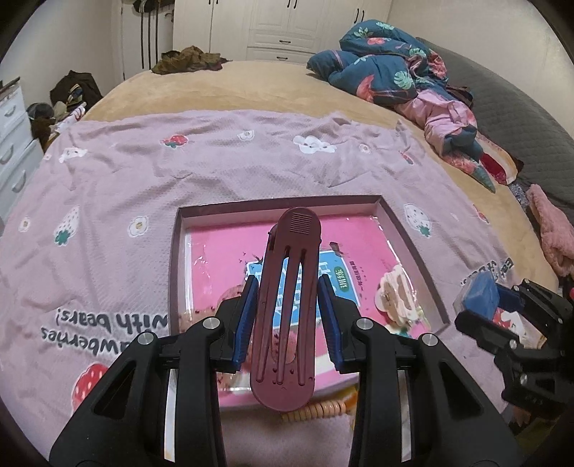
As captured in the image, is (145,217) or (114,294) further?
(145,217)

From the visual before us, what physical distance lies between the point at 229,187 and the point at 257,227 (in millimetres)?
78

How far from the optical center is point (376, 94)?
2.757 ft

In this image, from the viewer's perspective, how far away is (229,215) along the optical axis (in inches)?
11.00

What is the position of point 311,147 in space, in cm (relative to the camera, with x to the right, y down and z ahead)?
(5.2, -16.6, 42.9)

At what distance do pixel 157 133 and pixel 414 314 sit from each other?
1.832 ft

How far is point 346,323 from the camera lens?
0.262ft

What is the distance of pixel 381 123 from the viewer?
2.260ft

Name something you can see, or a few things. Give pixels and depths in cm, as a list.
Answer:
- maroon hair clip [287,305]: 10.9 cm
- tray [174,273]: 20.5 cm

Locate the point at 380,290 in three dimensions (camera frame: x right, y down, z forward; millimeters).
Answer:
(118, 76, 251)

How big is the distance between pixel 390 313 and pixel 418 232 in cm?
16.9

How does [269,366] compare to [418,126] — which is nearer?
[269,366]

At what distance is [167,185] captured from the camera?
29.5 centimetres

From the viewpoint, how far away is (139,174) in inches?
11.99

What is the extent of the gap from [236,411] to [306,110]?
721 mm

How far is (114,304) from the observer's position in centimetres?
18.1

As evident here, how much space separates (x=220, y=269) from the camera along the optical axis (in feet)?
0.815

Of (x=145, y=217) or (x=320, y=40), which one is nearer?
(x=145, y=217)
